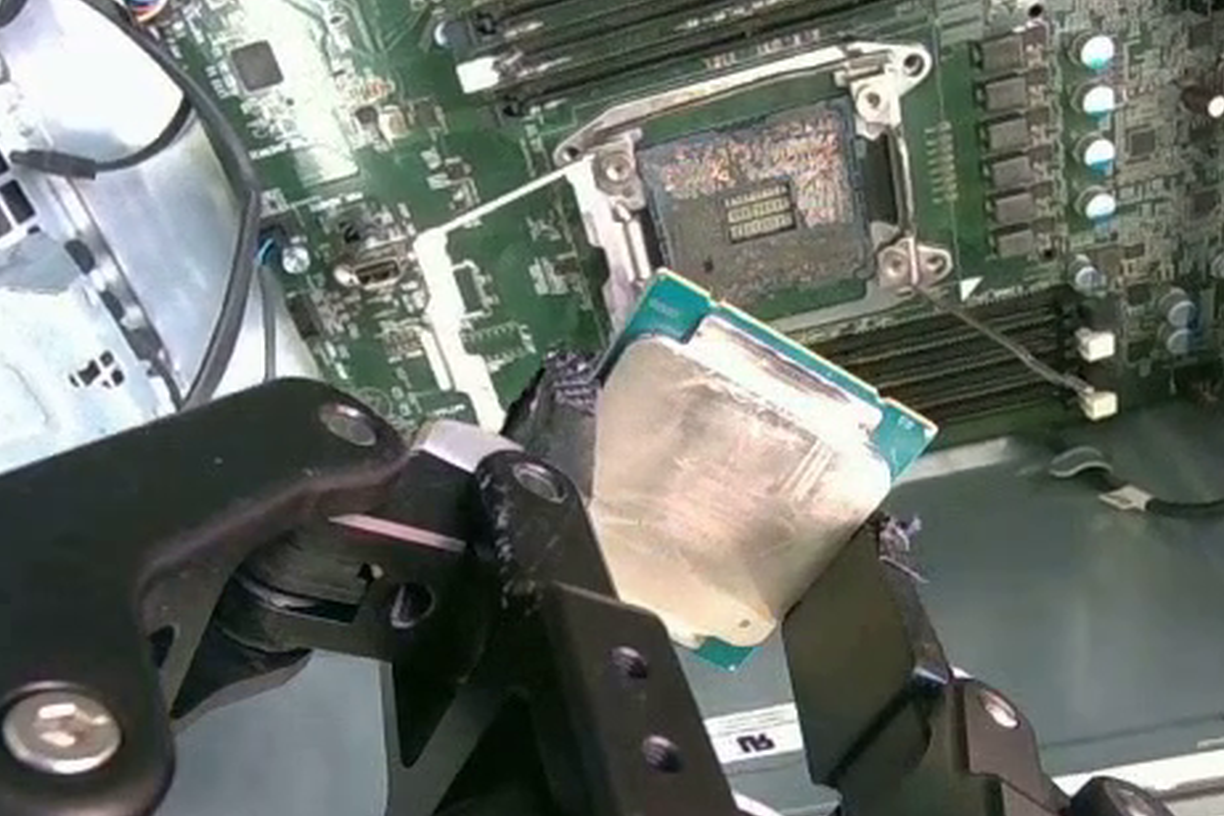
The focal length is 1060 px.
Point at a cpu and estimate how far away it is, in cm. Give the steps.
Location: (740, 494)
Edges: (593, 406), (835, 549)
Apparent span = sqrt((835 - 593)^2 + (549 - 406)^2) = 281 px
True span: about 4.1 cm
Depth = focal length * true span / apparent span = 1060 * 4.1 / 281 = 15.5 cm
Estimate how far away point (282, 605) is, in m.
0.100
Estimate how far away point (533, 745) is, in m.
0.087
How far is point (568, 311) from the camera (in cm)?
31.7
